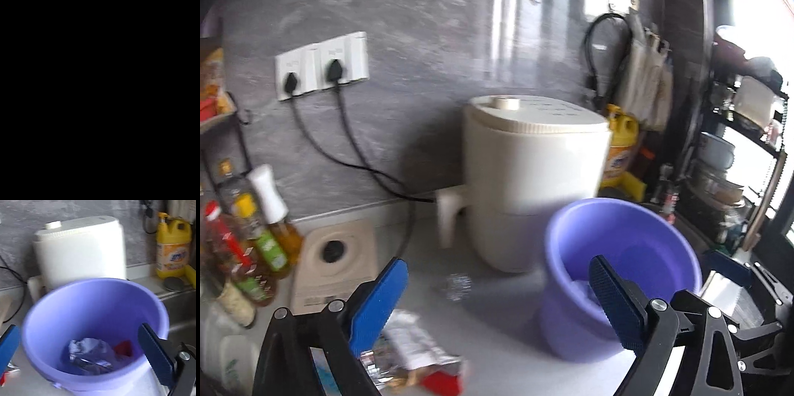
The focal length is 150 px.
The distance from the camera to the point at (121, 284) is 26 cm.
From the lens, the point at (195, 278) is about 46 cm away.
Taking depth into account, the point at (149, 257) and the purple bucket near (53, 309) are 45 cm apart.
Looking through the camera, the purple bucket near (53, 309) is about 26 cm away.
